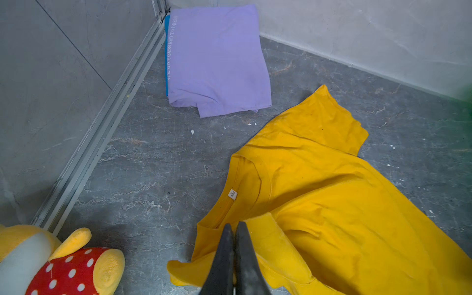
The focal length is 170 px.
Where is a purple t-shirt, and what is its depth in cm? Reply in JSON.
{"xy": [218, 81], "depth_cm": 36.1}
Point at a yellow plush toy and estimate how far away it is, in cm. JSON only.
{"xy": [43, 266], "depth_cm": 21.7}
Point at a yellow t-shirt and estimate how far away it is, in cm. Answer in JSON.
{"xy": [341, 236], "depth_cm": 30.4}
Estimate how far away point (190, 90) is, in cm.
34.8
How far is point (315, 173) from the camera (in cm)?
35.1
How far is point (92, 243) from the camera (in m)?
0.27
